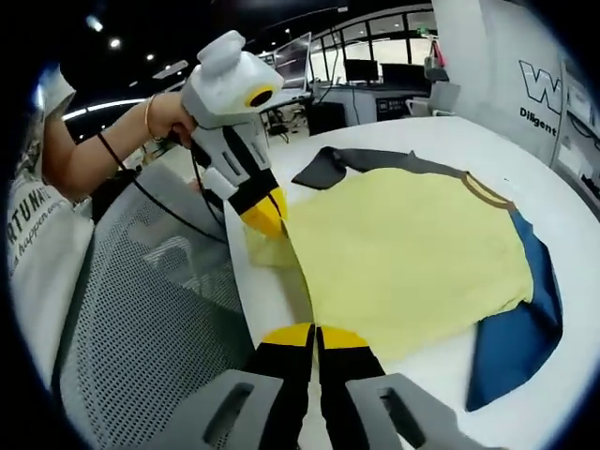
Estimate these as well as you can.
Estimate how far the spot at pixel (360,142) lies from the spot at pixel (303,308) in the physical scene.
444 millimeters
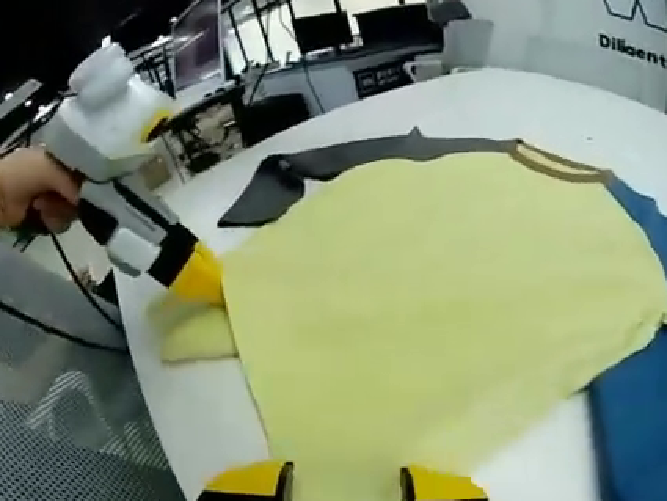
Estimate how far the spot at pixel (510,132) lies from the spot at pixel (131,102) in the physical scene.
443 millimeters
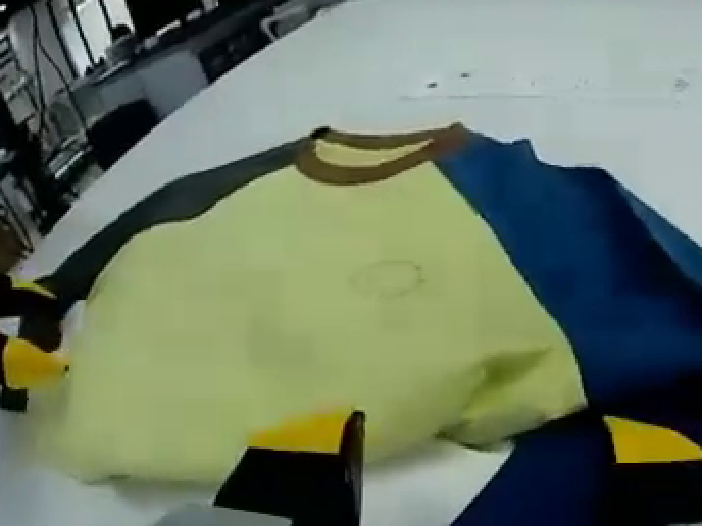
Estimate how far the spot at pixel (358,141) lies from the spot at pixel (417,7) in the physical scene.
520 millimeters
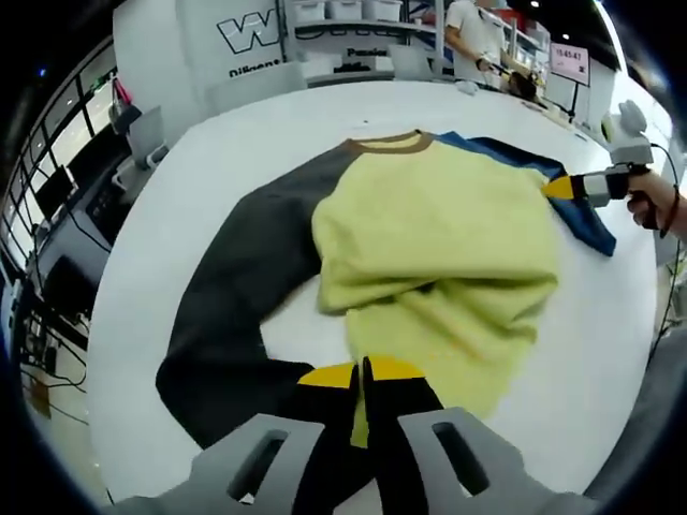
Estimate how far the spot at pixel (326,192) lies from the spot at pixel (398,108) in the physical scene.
376 millimeters
